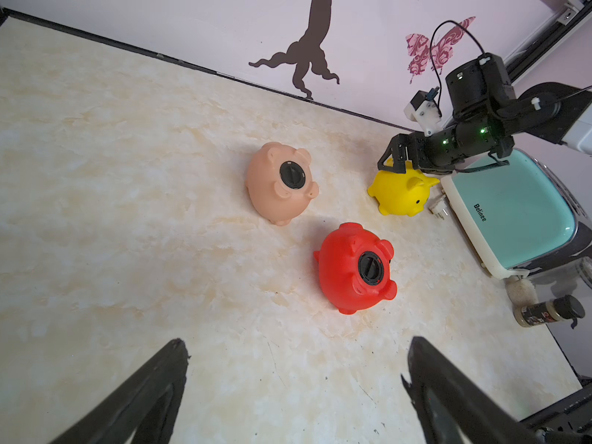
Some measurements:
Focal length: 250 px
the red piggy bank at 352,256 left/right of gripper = Right.
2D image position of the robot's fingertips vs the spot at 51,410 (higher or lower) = Higher.
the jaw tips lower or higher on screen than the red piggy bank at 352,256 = Lower.
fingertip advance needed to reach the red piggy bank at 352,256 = 0.209 meters.
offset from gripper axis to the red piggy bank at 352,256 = 0.078 meters right, then 0.111 meters down.
